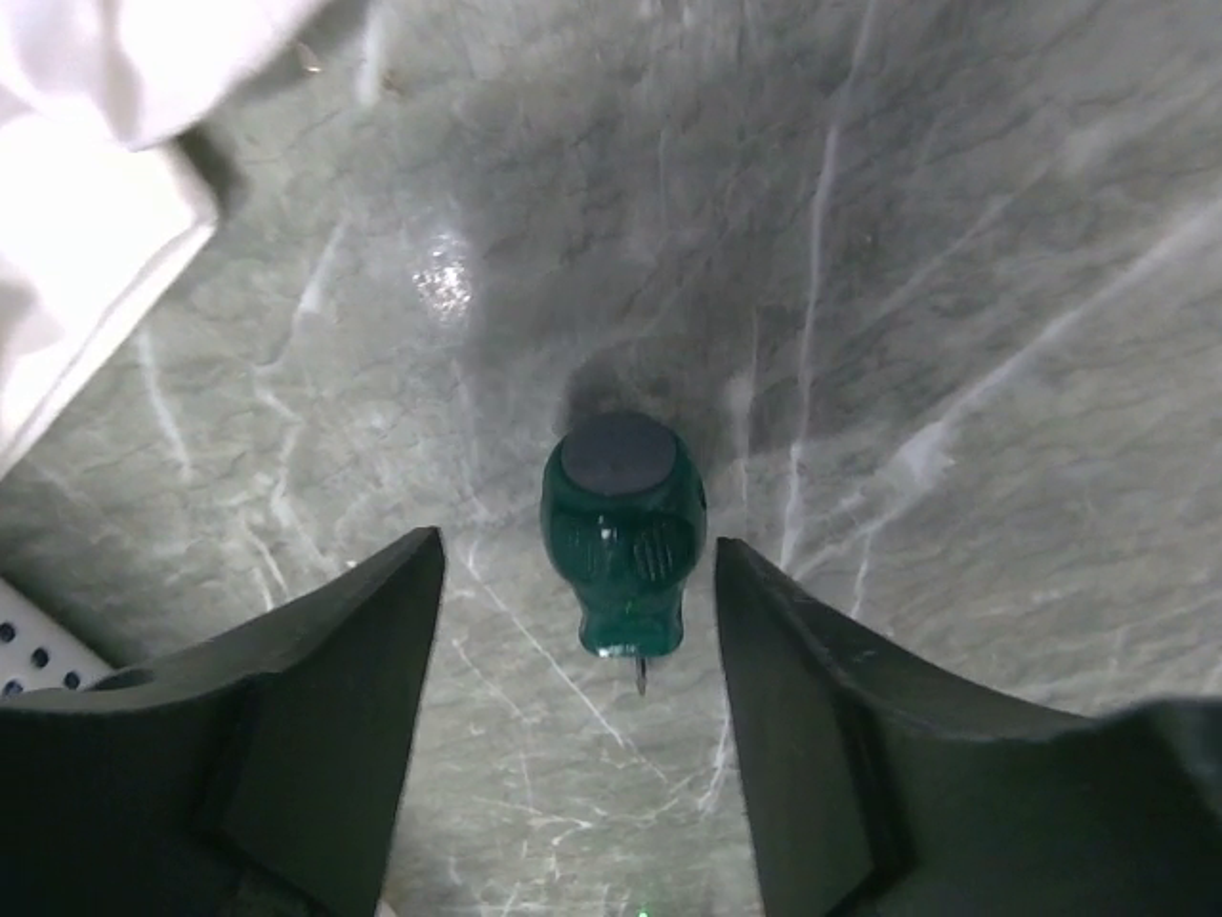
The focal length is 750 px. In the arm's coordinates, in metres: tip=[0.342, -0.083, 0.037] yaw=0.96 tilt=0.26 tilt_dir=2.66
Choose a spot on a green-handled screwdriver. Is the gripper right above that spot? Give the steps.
Green-handled screwdriver: pixel (621, 514)
Spot straight below the gripper: (578, 552)
Error right in the picture ≈ 0.009 m
Error up in the picture ≈ 0.014 m
Picture right, in the arm's axes = (cos(yaw), sin(yaw)) = (cos(0.96), sin(0.96)) = (0.574, 0.819)
Picture up, in the arm's axes = (-sin(yaw), cos(yaw)) = (-0.819, 0.574)
Move = error right × picture right + error up × picture up = 0.009 × (0.574, 0.819) + 0.014 × (-0.819, 0.574) = (-0.006, 0.015) m
New position = tip + move = (0.342, -0.083) + (-0.006, 0.015) = (0.336, -0.068) m
Length of the move = √((-0.006)² + 0.015²) = 0.016 m
Lined up (within 0.02 m)? 0.016 < 0.02, so yes
